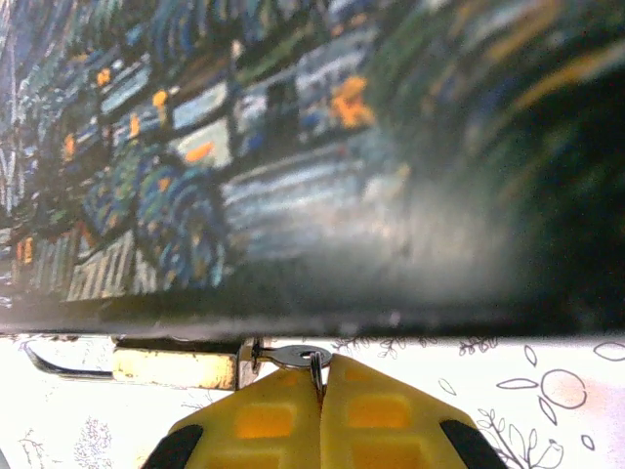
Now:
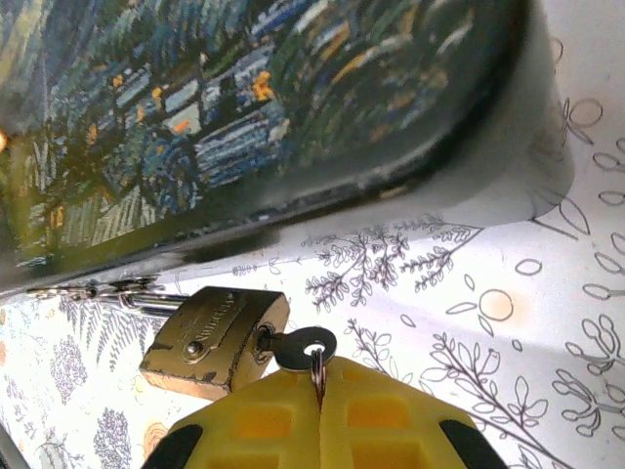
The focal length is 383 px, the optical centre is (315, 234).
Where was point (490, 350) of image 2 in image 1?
[551, 441]
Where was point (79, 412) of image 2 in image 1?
[61, 415]
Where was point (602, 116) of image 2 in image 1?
out of view
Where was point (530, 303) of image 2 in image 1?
[611, 395]
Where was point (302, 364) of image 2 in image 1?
moved
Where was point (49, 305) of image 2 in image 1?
hidden
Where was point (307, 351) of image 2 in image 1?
moved
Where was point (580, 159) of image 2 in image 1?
out of view
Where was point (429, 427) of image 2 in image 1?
on the gripper
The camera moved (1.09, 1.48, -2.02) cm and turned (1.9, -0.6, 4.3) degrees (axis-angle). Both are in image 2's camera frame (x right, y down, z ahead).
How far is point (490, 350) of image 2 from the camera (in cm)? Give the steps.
In image 1: (551, 441)
Lens distortion: small
With the camera's turn undone = (551, 441) rotated by (-1.9, 0.6, -4.3) degrees = (577, 440)
Disparity in y = 440 - 350 = 90 px
Pixels from centre = 440 - 234 = 206 px
Depth = (focal length · move down - pixels from centre · move ahead) / disparity = (383 · 1.48 - 206 · (-2.02)) / 90 = (566.84 - (-416.12)) / 90 = 982.96 / 90 = 10.9 cm
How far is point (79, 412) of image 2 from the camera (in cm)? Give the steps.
In image 1: (61, 415)
Lens distortion: small
With the camera's turn undone = (61, 415) rotated by (-1.9, 0.6, -4.3) degrees = (77, 448)
Disparity in y = 448 - 412 = 36 px
Pixels from centre = 448 - 234 = 214 px
Depth = (focal length · move down - pixels from centre · move ahead) / disparity = (383 · 1.48 - 214 · (-2.02)) / 36 = (566.84 - (-432.28)) / 36 = 999.12 / 36 = 27.8 cm
